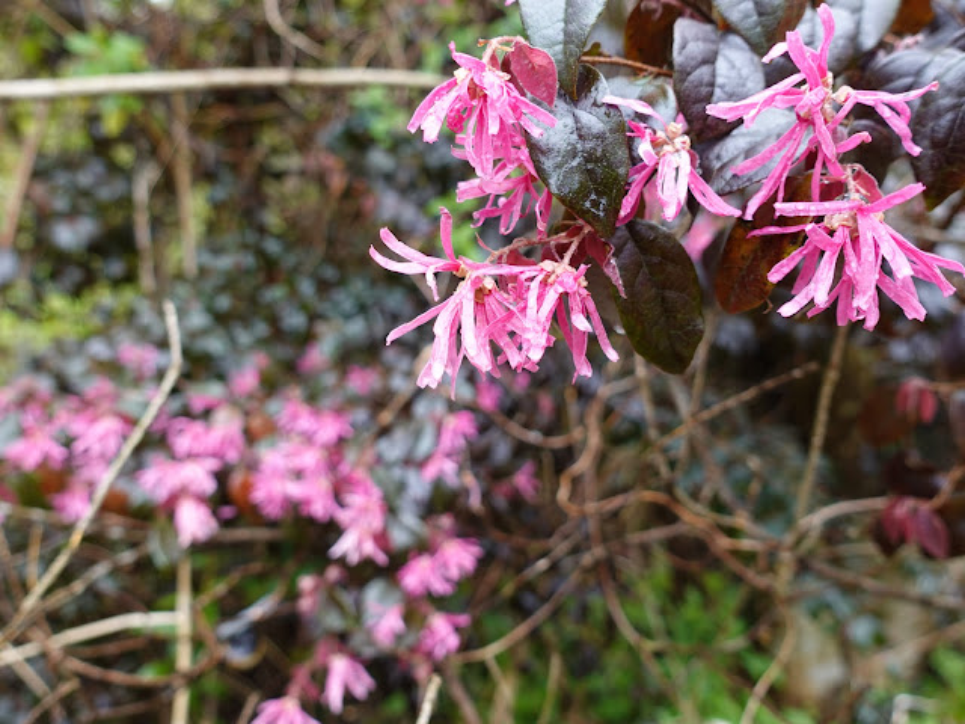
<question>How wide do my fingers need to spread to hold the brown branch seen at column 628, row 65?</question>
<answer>approximately 0.2 cm</answer>
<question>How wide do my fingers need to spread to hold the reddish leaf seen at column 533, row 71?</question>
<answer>approximately 0.9 cm</answer>
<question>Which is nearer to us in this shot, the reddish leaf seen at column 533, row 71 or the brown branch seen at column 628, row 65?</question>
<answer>the reddish leaf</answer>
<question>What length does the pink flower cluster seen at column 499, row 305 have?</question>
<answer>approximately 5.3 cm</answer>
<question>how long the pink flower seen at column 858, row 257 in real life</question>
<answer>approximately 4.3 cm</answer>
